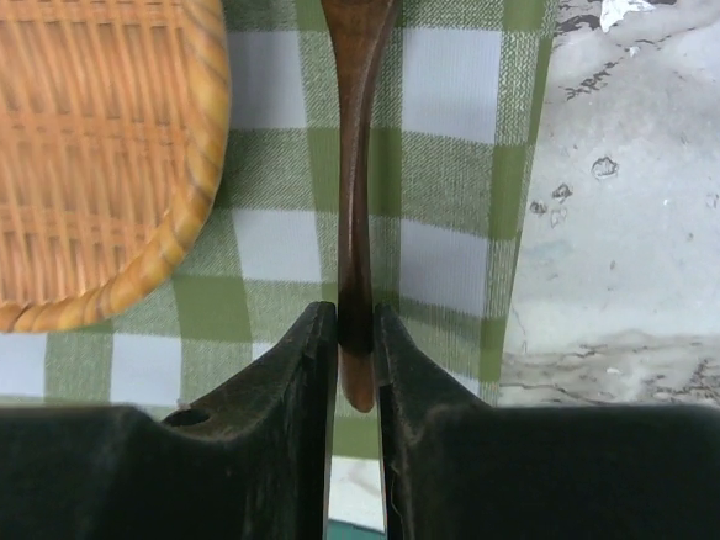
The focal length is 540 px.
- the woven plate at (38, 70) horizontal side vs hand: Left
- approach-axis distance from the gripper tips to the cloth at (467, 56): 1.0 inches
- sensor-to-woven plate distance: 5.2 inches
